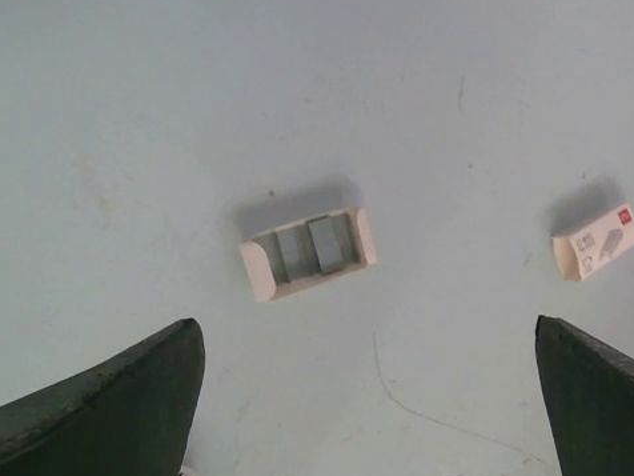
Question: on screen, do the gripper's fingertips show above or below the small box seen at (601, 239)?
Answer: Below.

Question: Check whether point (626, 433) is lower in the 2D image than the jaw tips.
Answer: Yes.

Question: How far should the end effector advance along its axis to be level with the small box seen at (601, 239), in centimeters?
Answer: 14.9 centimeters.

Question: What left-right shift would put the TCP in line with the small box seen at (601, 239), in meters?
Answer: Right by 0.139 meters.

